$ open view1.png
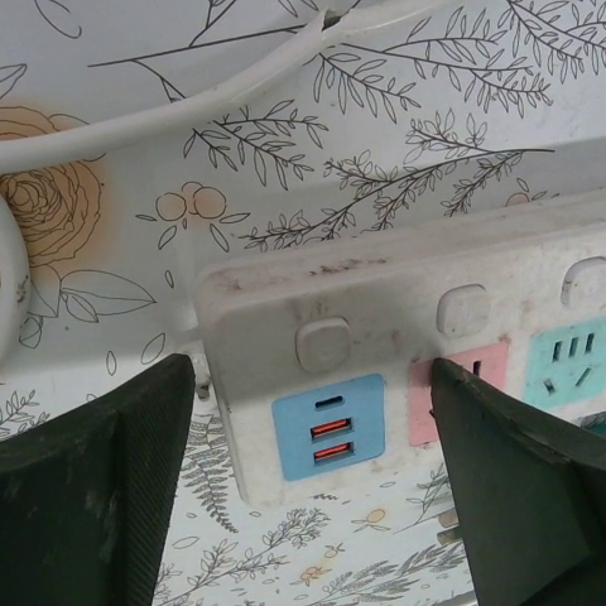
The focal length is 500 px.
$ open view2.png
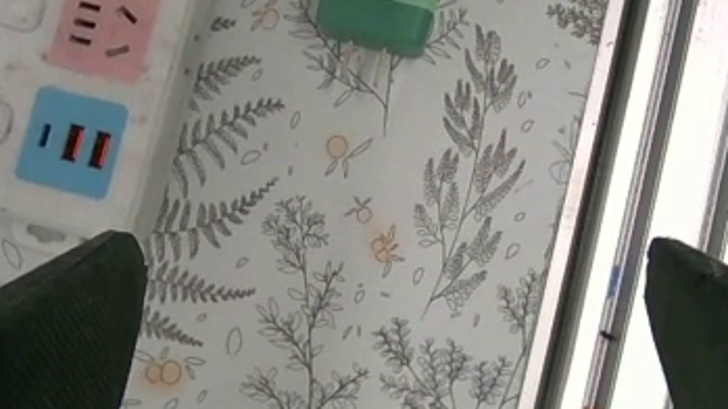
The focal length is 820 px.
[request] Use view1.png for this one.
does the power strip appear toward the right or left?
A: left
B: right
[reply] B
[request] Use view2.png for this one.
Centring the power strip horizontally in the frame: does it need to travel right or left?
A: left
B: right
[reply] B
